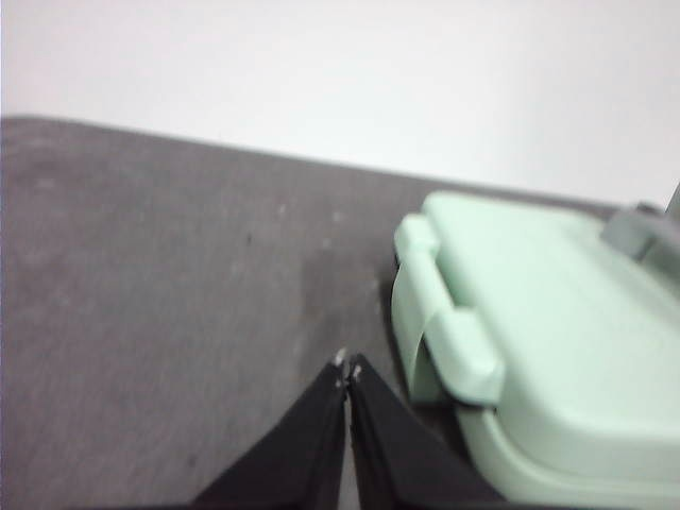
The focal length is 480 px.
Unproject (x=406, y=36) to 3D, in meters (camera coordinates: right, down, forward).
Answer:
(0.079, -0.295, 0.652)

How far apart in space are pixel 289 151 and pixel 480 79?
0.291m

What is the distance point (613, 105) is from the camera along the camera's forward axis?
0.718 metres

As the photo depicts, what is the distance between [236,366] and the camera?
0.315 metres

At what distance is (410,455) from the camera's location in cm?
7.6

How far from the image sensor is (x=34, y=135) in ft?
2.039

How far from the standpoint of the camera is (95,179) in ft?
1.752

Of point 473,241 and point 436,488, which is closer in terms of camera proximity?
point 436,488

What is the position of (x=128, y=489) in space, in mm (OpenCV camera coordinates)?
(-104, 111, 230)

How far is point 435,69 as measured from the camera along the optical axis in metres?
0.676

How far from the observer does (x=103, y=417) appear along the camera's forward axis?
26.3cm

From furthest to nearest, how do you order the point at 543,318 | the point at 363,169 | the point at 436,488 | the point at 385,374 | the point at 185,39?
the point at 363,169, the point at 185,39, the point at 385,374, the point at 543,318, the point at 436,488

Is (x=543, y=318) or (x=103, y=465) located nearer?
(x=103, y=465)

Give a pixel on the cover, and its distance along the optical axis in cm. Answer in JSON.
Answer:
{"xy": [553, 320], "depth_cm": 26.6}

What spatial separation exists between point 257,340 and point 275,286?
0.074 metres

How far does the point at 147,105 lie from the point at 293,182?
0.231 m

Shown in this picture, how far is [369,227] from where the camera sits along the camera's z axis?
1.781ft

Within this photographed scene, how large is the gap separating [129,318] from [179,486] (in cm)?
14.1
